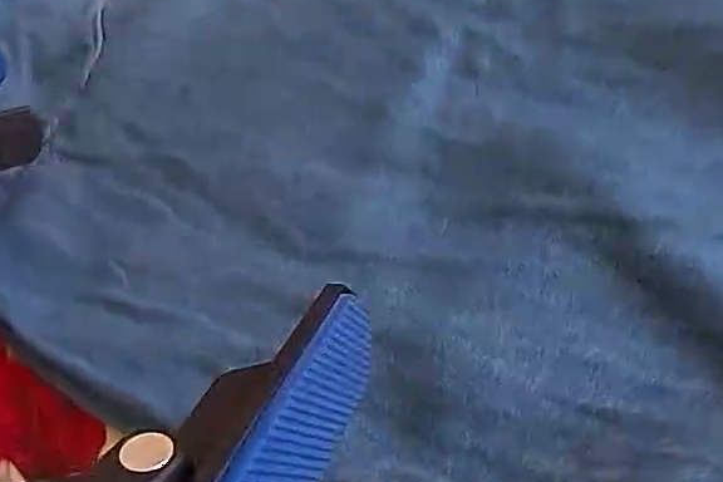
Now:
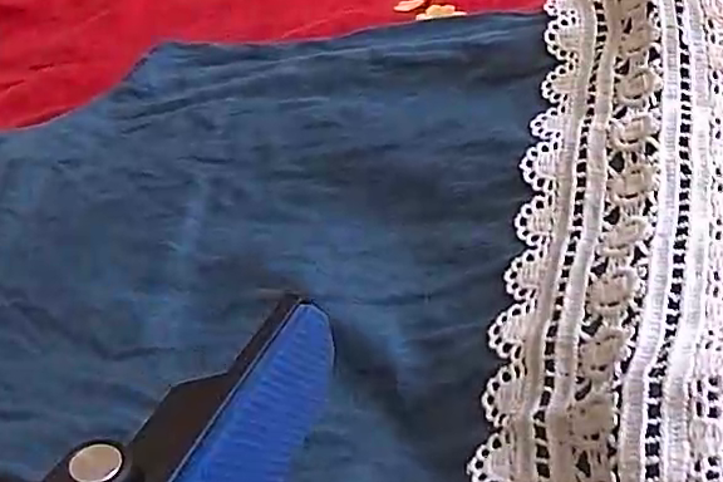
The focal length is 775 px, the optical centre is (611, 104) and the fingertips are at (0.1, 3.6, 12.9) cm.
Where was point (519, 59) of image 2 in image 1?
out of view
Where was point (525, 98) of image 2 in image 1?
out of view
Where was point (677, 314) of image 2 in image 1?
out of view
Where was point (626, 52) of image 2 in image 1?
out of view
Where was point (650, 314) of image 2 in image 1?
out of view
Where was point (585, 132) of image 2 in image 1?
out of view
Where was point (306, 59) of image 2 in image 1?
out of view
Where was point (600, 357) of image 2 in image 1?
out of view
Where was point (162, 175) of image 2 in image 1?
[385, 14]
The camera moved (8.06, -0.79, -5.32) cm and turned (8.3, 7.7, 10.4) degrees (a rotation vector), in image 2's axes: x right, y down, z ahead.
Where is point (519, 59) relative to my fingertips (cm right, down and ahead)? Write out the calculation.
In image 1: out of view, so can't triangulate
Depth by eye ≈ 27.4 cm
Right of the camera = (x − centre x) × depth / focal length = (519 − 611) × 27.4 / 775 = -3.3 cm
Down from the camera = (y − centre y) × depth / focal length = (59 − 104) × 27.4 / 775 = -1.6 cm
From the fingertips = (right, down, depth) − fingertips = (-3.3, -1.6, 27.4) − (0.1, 3.6, 12.9) = (-3.4, -5.2, 14.5) cm
If I closed now, would that point be between the fingertips? no
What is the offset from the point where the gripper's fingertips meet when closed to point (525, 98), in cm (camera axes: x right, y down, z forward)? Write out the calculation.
In image 1: out of view, so can't triangulate
Depth by eye ≈ 26.3 cm
Right of the camera = (x − centre x) × depth / focal length = (525 − 611) × 26.3 / 775 = -2.9 cm
Down from the camera = (y − centre y) × depth / focal length = (98 − 104) × 26.3 / 775 = -0.2 cm
From the fingertips = (right, down, depth) − fingertips = (-2.9, -0.2, 26.3) − (0.1, 3.6, 12.9) = (-3.0, -3.8, 13.4) cm
If I closed now, would that point be between the fingertips? no
